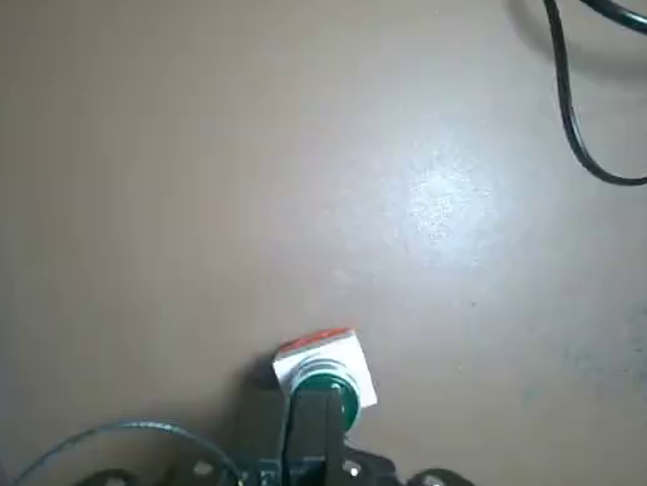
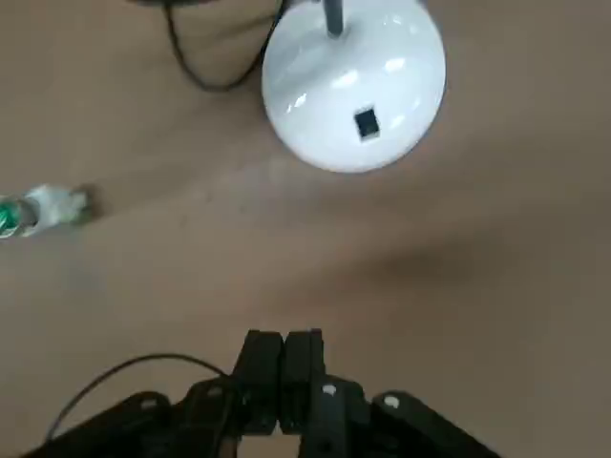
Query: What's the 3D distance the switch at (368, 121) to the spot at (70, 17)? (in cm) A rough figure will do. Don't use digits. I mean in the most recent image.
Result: twenty-six centimetres
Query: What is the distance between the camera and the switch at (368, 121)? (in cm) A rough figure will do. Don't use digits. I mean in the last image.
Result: twenty-seven centimetres
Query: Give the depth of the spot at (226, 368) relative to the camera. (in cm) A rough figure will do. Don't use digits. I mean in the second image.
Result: thirty-five centimetres
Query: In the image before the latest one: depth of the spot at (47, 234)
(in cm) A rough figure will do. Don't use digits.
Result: twenty-five centimetres
